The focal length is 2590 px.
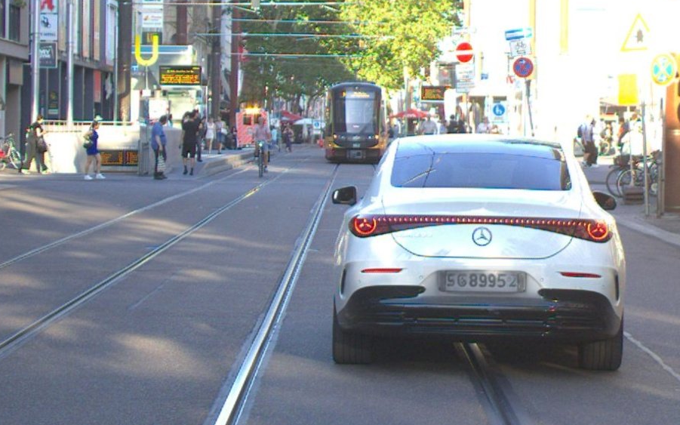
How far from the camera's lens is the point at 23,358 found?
54.4 feet

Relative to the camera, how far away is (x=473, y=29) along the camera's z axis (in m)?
71.0

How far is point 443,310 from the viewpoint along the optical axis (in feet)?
49.2

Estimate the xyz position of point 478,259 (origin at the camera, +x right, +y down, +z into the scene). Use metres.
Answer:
(0.81, 0.27, 15.04)

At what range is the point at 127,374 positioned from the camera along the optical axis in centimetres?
1564

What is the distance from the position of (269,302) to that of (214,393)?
739cm

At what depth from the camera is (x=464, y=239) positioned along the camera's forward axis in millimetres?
15046

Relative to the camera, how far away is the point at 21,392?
48.1 feet

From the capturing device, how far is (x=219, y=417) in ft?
44.2

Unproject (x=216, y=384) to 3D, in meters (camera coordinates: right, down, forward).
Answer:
(-0.72, 1.00, 15.15)

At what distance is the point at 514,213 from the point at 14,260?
14004 millimetres

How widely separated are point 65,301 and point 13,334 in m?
3.55

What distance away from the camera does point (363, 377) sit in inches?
613

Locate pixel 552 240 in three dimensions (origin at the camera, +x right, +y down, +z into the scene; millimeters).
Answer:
(1234, 163, 15042)

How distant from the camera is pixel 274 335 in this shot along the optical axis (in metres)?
19.0
